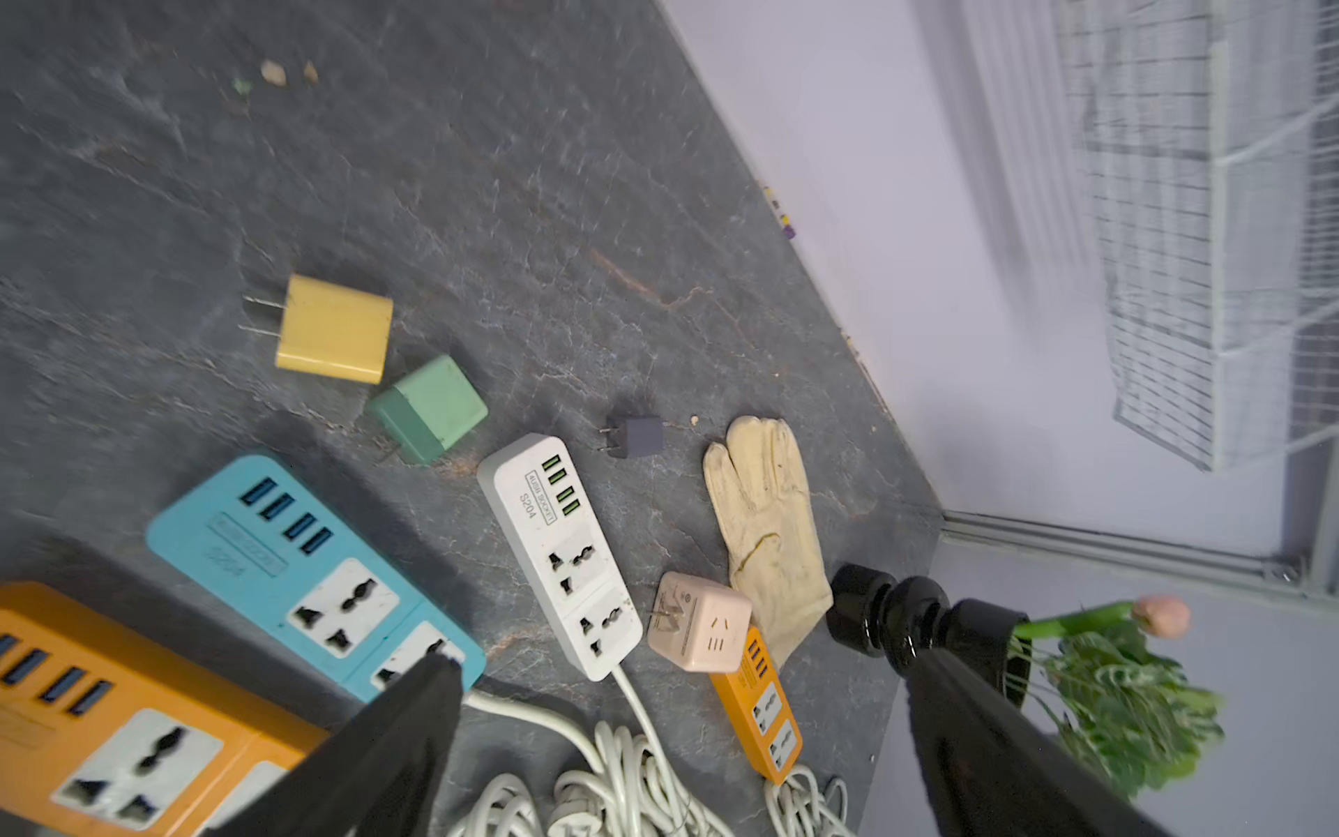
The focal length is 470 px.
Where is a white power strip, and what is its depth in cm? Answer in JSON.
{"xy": [562, 550], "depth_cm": 30.1}
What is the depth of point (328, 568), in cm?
22.3
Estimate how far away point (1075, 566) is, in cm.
68.2
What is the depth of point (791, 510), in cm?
50.0
